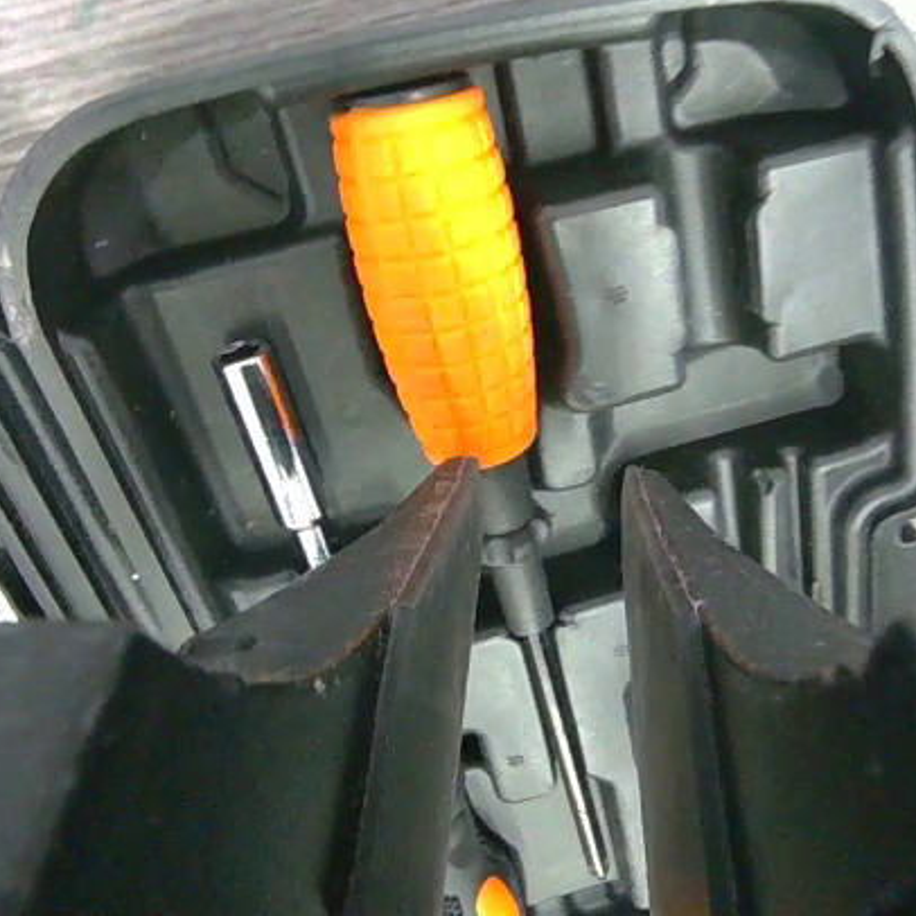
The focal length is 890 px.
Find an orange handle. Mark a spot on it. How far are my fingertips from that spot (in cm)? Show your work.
Where the fingertips would meet: at (547, 479), depth ≈ 14.9 cm
Orange handle: at (420, 165), depth ≈ 12.9 cm
Forward = object depth − fingertip depth = 12.9 − 14.9 = -2.0 cm
Right of the fingertips ≈ -1.8 cm
Down from the fingertips ≈ -4.8 cm
Distance = √(forward² + right² + down²) = √((-2.0)² + (-1.8)² + (-4.8)²) = 5.5 cm
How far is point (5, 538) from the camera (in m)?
0.14
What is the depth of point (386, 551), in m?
0.10
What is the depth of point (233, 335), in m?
0.15
